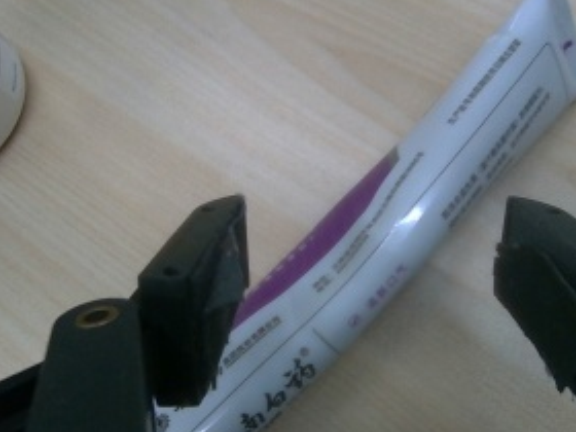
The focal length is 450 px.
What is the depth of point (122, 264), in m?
0.150
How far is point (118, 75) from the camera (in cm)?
17.2
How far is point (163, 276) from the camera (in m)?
0.066
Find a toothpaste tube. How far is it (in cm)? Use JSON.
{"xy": [313, 303], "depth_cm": 12.5}
